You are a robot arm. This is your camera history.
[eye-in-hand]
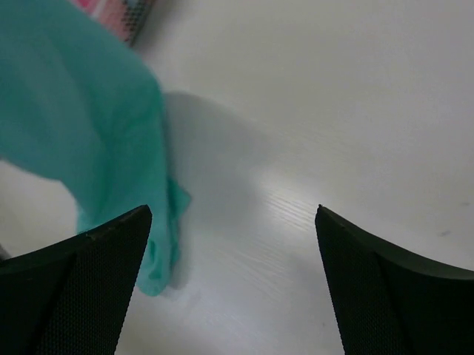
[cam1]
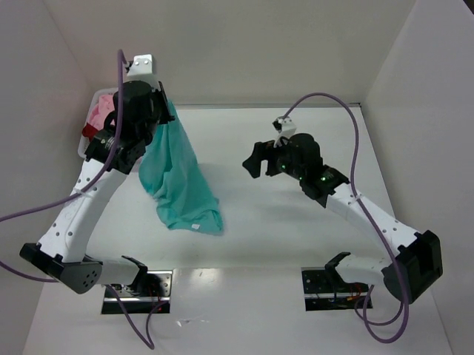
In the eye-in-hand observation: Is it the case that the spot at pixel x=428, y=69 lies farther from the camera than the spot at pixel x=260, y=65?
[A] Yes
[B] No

[B] No

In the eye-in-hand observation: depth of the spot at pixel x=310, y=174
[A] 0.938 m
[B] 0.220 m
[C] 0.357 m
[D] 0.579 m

[C] 0.357 m

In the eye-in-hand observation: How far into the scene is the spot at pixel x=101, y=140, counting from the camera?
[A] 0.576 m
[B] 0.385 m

[B] 0.385 m

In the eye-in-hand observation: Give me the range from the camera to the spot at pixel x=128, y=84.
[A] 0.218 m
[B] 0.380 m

[B] 0.380 m

